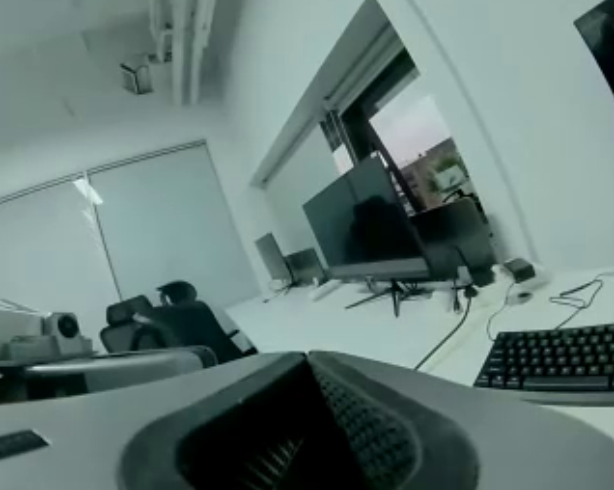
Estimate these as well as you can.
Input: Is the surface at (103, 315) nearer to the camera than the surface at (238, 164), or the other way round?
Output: That's the surface at (103, 315).
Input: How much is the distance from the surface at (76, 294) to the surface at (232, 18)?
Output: I'd say 2.67 meters.
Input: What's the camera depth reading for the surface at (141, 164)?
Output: 2.49 meters from the camera.
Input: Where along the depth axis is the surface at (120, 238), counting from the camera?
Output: The camera is 2.37 meters from the surface at (120, 238).
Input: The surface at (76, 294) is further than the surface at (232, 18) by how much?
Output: Just about 0.35 meters.
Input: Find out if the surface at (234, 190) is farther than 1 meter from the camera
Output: yes
